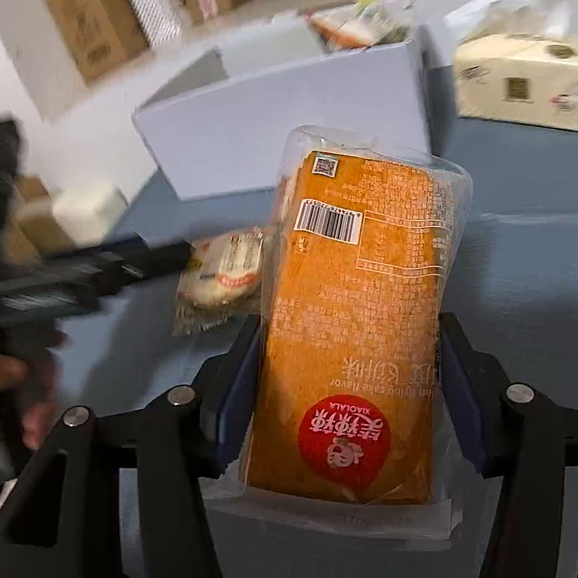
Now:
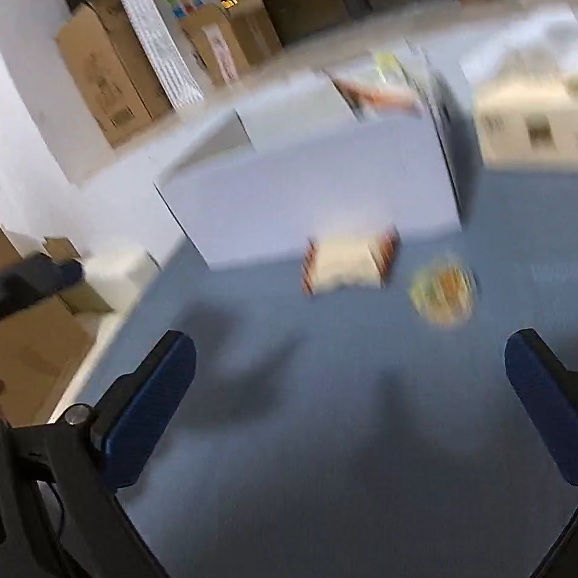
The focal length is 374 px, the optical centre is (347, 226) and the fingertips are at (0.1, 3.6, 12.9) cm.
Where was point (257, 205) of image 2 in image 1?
[229, 135]
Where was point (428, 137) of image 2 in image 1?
[402, 78]
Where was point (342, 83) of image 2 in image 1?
[321, 23]
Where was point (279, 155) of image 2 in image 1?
[251, 84]
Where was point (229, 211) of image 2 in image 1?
[202, 141]
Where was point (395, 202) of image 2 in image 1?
[366, 137]
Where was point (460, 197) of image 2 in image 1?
[433, 140]
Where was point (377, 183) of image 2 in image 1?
[349, 118]
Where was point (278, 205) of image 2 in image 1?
[250, 135]
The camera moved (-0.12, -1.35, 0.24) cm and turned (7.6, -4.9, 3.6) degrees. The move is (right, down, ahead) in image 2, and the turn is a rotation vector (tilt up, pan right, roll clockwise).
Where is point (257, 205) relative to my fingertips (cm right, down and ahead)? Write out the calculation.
Same point in image 1: (229, 135)
Lens distortion: too large to triangulate
Estimated depth ~ 34.1 cm
Right of the camera ~ -8.4 cm
Down from the camera ~ -2.0 cm
Offset = (right, down, depth) - fingertips = (-8.4, -2.0, 34.1) - (0.1, 3.6, 12.9) = (-8.5, -5.6, 21.2) cm
Between the fingers? no
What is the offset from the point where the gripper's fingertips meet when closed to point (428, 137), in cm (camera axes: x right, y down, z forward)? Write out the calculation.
Same point in image 1: (402, 78)
Lens distortion: too large to triangulate
Estimated depth ~ 26.9 cm
Right of the camera ~ 6.0 cm
Down from the camera ~ -6.6 cm
Offset = (right, down, depth) - fingertips = (6.0, -6.6, 26.9) - (0.1, 3.6, 12.9) = (5.9, -10.2, 14.0) cm
Between the fingers? no
